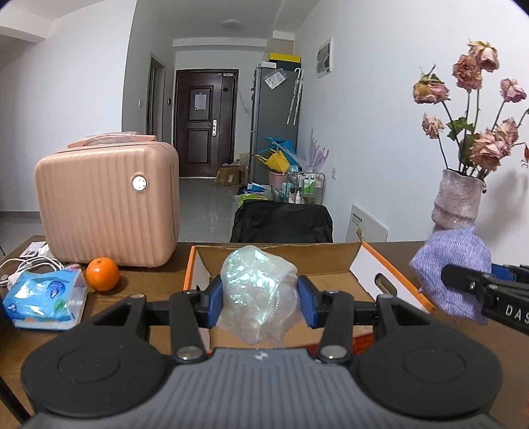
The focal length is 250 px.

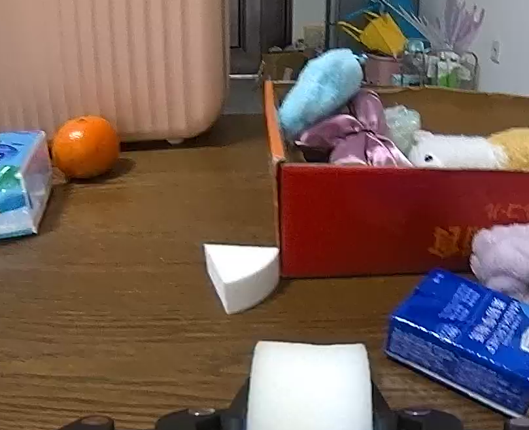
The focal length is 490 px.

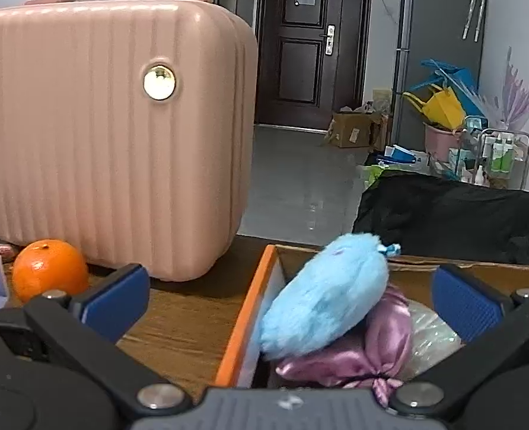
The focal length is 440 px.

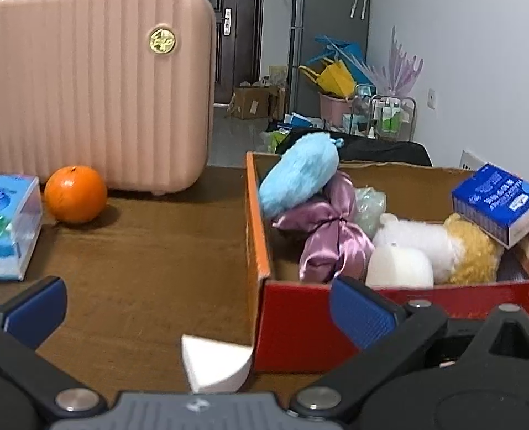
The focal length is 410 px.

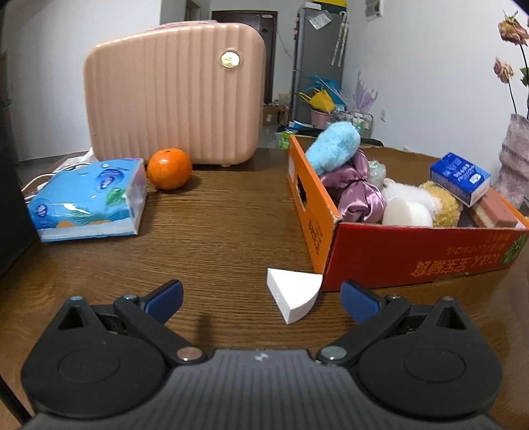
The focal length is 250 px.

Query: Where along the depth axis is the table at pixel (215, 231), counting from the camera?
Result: 262 millimeters
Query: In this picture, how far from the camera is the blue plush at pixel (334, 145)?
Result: 252 millimeters
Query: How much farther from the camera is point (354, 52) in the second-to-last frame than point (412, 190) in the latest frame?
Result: 2135 millimeters
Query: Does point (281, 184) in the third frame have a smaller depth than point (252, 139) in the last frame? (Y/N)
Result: N
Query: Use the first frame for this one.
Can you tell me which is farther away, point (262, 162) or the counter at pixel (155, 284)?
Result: point (262, 162)
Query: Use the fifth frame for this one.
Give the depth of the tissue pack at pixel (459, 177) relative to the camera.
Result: 229 millimeters
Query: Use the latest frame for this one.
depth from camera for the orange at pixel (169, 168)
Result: 306 millimeters
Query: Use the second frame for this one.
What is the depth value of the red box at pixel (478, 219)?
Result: 263 millimeters
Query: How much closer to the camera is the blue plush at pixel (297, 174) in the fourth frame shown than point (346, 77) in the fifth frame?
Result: 1999 millimeters
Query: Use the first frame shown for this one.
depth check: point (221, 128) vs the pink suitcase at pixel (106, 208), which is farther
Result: point (221, 128)
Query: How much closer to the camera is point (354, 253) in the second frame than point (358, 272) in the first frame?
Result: 188 millimeters
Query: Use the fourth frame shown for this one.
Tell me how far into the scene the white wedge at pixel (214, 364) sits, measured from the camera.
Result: 221 millimeters
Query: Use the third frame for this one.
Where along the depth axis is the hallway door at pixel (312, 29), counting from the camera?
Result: 4282 millimeters
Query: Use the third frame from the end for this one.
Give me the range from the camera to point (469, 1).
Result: 2372 millimeters
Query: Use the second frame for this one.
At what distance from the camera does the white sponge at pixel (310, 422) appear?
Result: 101 millimeters
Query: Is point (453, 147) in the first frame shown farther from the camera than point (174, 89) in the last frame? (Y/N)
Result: Y
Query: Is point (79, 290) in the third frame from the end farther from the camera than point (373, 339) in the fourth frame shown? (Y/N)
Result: Y
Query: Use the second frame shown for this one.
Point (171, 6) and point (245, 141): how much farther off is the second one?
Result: 80 millimeters
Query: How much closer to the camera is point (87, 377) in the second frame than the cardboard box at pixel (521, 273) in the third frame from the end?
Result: 79 millimeters
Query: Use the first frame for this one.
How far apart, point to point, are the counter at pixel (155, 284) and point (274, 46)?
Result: 3794 millimeters
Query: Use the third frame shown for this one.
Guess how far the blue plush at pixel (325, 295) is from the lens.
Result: 212 millimeters
